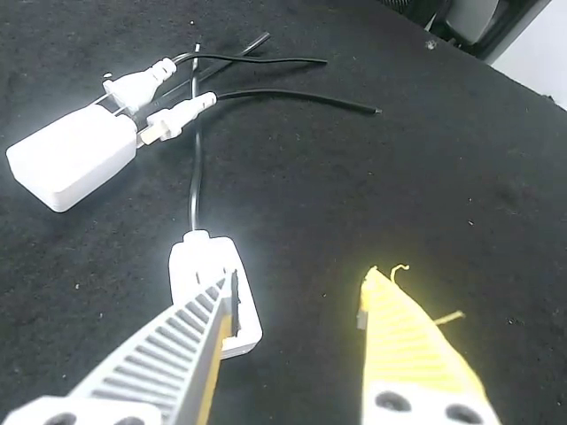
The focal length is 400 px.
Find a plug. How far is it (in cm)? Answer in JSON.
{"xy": [133, 90], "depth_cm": 21.7}
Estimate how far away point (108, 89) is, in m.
0.22
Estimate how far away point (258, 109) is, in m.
0.26
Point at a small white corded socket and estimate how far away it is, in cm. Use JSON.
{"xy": [67, 158], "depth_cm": 17.9}
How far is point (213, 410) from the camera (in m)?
0.17
